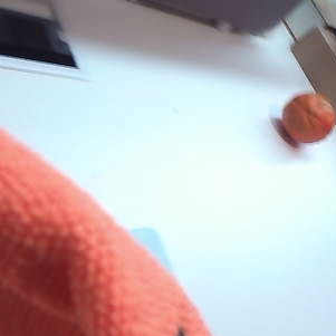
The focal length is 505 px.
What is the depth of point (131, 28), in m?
0.647
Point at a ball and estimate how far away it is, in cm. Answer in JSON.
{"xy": [309, 116], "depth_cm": 71.2}
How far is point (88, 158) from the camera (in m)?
0.463
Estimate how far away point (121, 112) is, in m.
0.533
